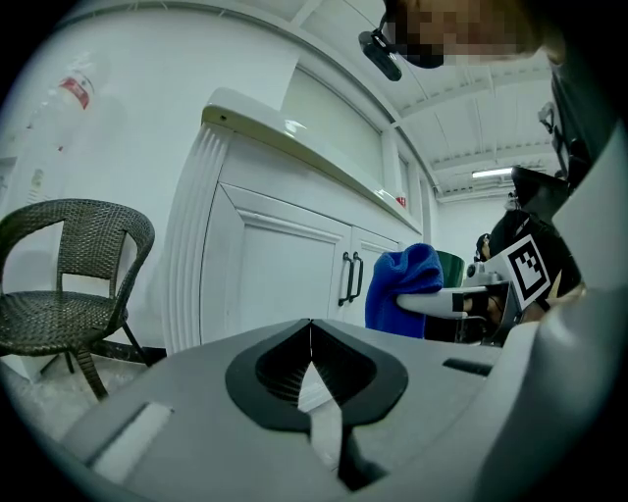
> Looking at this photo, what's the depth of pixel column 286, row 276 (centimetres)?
24.9
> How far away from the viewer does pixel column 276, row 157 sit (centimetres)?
22.8
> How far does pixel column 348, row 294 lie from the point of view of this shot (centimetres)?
33.0
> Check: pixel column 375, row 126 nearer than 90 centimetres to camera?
nope
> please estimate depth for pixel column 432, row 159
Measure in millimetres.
2461
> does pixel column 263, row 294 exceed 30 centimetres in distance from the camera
nope
